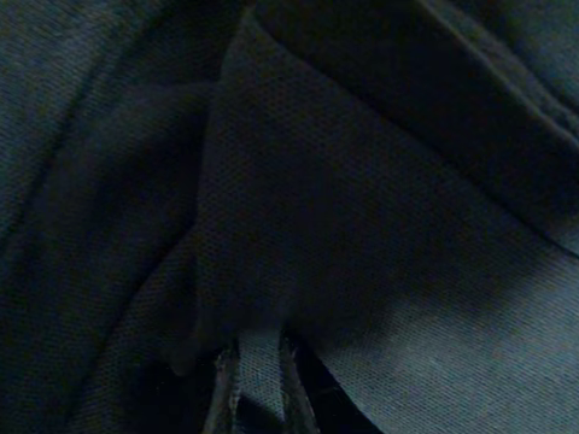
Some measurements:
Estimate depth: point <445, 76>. around 0.097 m
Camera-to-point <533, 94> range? around 0.106 m
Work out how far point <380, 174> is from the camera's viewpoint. around 0.096 m
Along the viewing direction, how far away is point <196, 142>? around 0.092 m
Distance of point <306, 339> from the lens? around 0.101 m
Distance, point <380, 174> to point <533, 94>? around 0.048 m
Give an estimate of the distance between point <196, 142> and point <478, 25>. around 0.074 m
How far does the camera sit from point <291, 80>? around 0.089 m
